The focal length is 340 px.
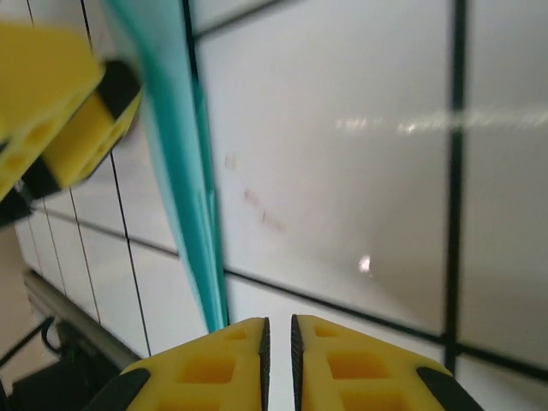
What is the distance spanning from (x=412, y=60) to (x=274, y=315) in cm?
10.5

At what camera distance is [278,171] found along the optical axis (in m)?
0.121

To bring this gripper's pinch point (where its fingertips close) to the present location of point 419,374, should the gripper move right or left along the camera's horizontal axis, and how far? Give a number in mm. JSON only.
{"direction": "right", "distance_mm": 24}

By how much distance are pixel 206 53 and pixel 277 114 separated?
4.4cm

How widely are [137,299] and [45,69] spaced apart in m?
0.183

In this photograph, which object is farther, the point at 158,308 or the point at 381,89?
the point at 158,308

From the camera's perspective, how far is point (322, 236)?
4.49 inches

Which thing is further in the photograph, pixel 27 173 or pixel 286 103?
pixel 27 173

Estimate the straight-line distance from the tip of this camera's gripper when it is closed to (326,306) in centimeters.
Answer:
3.2

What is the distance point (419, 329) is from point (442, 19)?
81 mm

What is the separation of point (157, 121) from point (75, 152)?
0.040 meters

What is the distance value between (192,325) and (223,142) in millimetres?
111

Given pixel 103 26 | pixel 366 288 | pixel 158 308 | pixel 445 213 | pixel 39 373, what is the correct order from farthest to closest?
1. pixel 39 373
2. pixel 158 308
3. pixel 103 26
4. pixel 366 288
5. pixel 445 213

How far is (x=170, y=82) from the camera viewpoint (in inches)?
5.93

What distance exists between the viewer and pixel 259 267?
140mm

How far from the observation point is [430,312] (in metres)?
0.094

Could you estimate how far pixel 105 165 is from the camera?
0.737 ft

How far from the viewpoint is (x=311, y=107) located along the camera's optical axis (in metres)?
0.106

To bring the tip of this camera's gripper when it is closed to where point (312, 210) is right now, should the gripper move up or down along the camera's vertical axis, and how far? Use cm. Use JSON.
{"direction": "up", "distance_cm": 3.4}

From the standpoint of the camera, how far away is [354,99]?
0.313ft

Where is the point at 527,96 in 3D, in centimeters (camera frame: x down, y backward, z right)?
(-2.3, -6.9, 5.3)

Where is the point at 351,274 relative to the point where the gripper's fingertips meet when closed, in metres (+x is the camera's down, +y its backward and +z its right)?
(-0.013, -0.017, 0.023)

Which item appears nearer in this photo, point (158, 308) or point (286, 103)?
point (286, 103)

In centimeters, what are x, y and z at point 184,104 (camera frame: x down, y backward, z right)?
(-4.5, -14.6, -3.9)

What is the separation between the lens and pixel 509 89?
71 mm

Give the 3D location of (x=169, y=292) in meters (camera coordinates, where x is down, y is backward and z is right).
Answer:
(0.050, -0.202, -0.062)

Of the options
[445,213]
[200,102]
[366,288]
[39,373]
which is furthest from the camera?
[39,373]
